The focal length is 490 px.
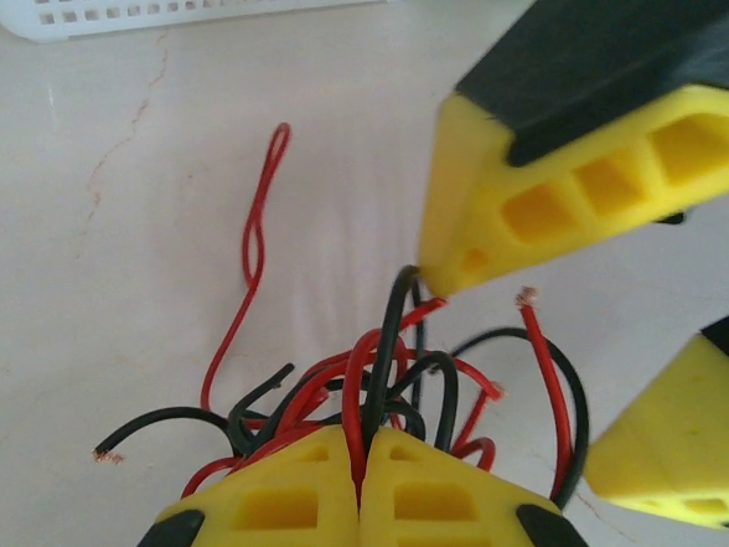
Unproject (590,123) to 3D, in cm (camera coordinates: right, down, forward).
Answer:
(3.1, -2.1, 6.8)

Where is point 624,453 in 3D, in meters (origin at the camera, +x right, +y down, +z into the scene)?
(0.080, 0.055, 0.150)

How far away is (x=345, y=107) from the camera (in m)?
0.29

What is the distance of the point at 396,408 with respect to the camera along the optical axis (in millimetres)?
126

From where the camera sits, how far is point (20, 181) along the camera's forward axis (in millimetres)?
213

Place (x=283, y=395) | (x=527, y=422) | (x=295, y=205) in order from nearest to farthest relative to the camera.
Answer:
(x=283, y=395) → (x=527, y=422) → (x=295, y=205)

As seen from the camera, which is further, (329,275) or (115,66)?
(115,66)

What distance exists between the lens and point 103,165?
9.00 inches

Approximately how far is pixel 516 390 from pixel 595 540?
6.9 cm

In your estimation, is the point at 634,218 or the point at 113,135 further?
the point at 113,135

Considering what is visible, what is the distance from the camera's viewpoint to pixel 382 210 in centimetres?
26.4

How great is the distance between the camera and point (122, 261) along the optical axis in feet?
0.69

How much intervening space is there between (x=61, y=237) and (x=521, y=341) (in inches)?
8.66

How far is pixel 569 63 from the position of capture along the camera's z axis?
7.3 cm

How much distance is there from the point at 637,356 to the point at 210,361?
222mm

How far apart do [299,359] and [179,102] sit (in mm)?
157

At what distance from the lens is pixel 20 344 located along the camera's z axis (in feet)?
0.59

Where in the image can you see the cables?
(383,375)
